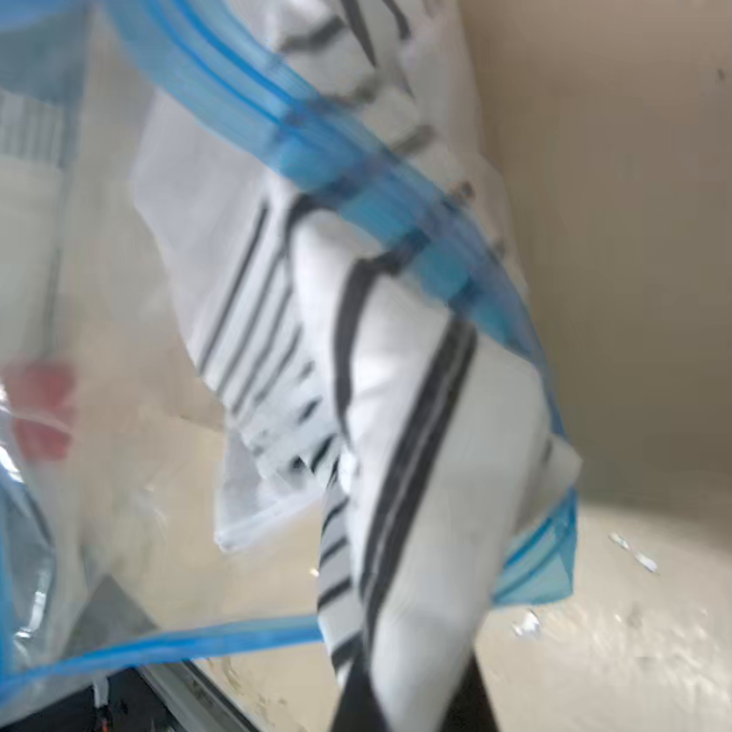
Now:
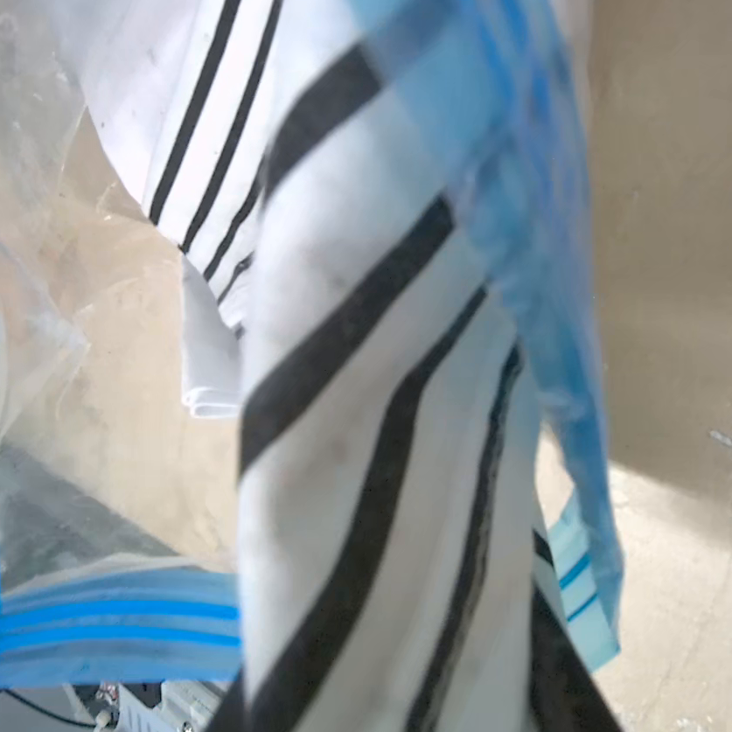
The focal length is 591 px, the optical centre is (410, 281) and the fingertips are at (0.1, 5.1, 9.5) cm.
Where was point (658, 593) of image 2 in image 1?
[575, 701]
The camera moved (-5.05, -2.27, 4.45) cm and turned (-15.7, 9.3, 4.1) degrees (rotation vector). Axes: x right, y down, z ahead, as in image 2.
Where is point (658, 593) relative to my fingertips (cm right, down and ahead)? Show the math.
Same point in image 1: (575, 701)
Lens distortion: small
With the camera's turn undone = (575, 701) rotated by (15.7, -9.3, -4.1) degrees = (480, 477)
Shift in x = 480 - 658 = -178 px
Pixels from centre = 480 - 410 = 70 px
Depth = (focal length × move right - pixels from centre × move ahead) / shift = (591 × (-5.05) - 70 × 4.45) / (-178) = (-2984.55 - 311.5) / (-178) = -3296.05 / (-178) = 18.5 cm
Right of the camera ≈ 7.8 cm
Down from the camera ≈ 9.1 cm
Offset = (right, down, depth) - fingertips = (7.8, 9.1, 18.5) - (0.1, 5.1, 9.5) = (7.7, 4.0, 9.0) cm
Is that point where the fingertips would close? no
